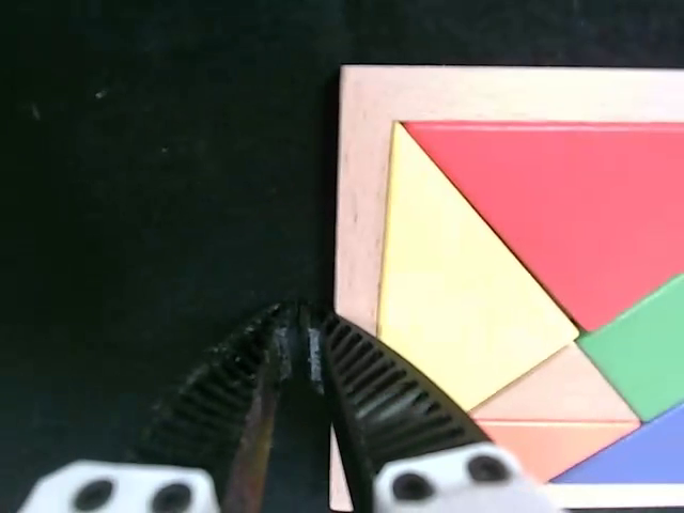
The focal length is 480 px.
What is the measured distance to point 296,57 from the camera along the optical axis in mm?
98

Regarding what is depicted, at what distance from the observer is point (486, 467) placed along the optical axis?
0.255ft

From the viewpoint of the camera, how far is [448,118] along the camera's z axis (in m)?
0.100

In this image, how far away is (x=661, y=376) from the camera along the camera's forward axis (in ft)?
0.432

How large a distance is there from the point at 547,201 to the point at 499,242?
0.044 feet

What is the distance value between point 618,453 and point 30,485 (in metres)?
0.170

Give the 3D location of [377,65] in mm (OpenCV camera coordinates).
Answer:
(9, -37, 99)

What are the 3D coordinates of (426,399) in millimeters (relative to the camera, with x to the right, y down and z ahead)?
(18, 29, 93)

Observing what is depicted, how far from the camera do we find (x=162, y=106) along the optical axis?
10.0cm

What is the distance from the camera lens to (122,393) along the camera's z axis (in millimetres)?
129

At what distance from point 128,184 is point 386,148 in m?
0.056

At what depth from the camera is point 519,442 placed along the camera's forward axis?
0.443 feet

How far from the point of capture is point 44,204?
4.21 inches

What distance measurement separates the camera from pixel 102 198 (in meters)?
0.107

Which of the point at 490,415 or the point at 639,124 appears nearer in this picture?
the point at 639,124

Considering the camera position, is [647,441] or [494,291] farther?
[647,441]

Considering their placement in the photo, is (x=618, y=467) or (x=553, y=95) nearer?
(x=553, y=95)

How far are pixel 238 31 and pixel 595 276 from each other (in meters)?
0.097

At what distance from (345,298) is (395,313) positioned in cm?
1.3

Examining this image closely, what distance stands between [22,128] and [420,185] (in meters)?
0.084

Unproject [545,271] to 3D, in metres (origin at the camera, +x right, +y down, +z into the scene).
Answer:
(0.050, 0.005, 0.115)
